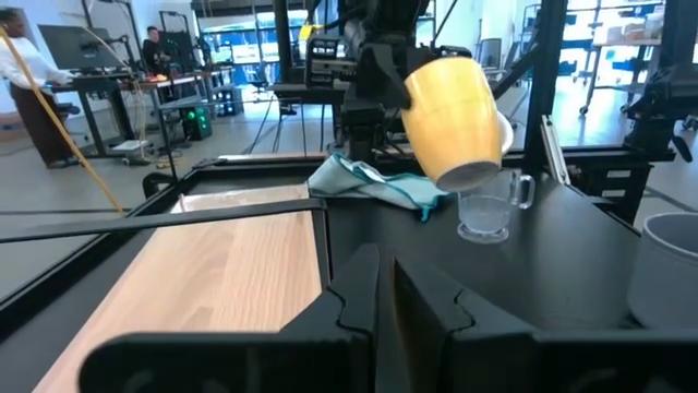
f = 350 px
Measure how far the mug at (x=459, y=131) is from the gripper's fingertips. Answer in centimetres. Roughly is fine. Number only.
22

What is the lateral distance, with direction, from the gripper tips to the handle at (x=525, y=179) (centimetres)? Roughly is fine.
right: 21

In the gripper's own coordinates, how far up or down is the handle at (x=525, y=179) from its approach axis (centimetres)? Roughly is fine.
down: 7

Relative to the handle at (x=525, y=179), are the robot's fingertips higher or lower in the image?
lower

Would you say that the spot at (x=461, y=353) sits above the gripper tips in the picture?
no

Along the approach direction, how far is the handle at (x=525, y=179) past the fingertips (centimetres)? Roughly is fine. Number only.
33

